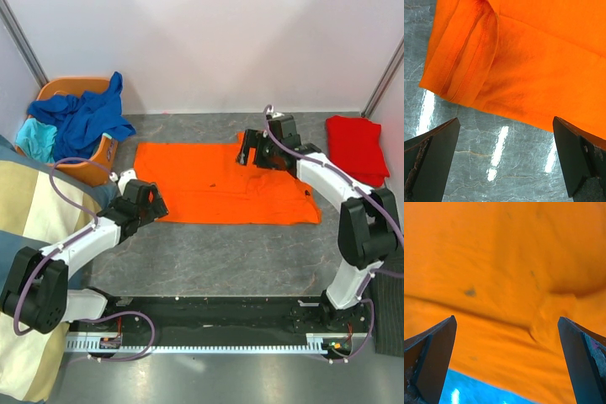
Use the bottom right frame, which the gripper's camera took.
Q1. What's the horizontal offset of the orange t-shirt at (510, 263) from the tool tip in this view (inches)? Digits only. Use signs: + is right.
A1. 0.2

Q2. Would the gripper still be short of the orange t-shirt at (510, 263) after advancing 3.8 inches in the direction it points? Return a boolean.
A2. True

